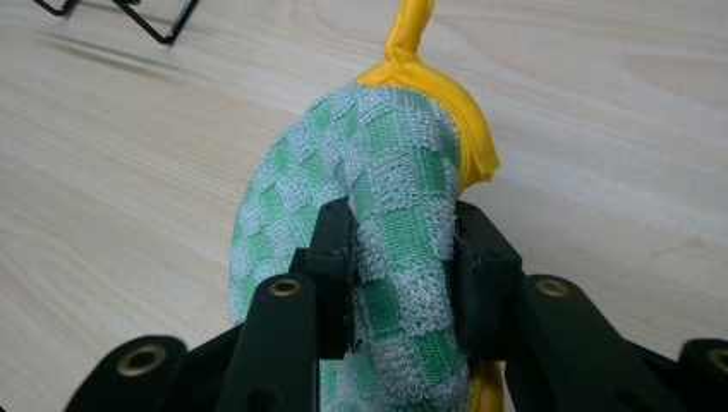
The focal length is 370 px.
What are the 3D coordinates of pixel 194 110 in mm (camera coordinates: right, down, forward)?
(-93, -53, 206)

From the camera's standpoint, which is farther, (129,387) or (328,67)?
(328,67)

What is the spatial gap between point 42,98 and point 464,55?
26.8cm

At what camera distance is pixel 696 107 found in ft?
0.457

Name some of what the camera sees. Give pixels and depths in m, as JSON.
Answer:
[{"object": "cloth", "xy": [378, 172], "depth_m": 0.082}]

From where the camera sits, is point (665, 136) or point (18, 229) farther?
point (18, 229)

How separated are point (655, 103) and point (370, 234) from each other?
0.136 metres

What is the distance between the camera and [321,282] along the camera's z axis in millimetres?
72

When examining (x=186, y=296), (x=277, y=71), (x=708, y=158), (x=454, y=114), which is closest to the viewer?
(x=454, y=114)

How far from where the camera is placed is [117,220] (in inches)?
7.82

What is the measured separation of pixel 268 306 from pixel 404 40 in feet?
0.253

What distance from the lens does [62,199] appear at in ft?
0.700

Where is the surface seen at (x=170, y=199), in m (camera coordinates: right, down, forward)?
(-0.100, -0.003, 0.193)

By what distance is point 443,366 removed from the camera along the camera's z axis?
7.2 centimetres

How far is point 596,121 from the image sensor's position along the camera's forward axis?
5.81 inches

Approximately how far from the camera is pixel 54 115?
9.30 inches

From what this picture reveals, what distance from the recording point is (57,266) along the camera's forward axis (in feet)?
0.657

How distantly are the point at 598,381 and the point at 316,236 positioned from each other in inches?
2.10
